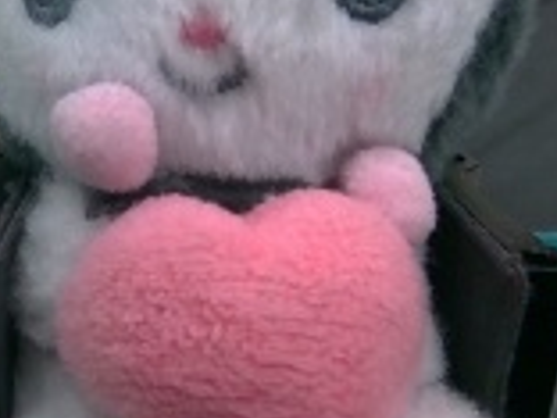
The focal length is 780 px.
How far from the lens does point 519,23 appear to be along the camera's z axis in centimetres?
7.0

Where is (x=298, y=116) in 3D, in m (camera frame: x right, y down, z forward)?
(0.001, -0.007, 0.063)

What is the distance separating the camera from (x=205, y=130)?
62mm

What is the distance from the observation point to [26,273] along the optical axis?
0.075m

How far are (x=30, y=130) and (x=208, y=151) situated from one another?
0.016 m

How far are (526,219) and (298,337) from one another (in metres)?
0.270

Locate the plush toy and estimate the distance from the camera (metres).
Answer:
(237, 173), 0.065 metres

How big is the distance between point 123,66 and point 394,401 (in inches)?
1.28

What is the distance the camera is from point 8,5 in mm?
61

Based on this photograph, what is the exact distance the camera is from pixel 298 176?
2.61 inches

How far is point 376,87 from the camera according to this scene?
0.063 meters

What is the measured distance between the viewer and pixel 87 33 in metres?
0.060

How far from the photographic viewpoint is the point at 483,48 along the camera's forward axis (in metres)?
0.068

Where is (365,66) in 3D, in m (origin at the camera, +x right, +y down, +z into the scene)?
(0.007, -0.011, 0.062)
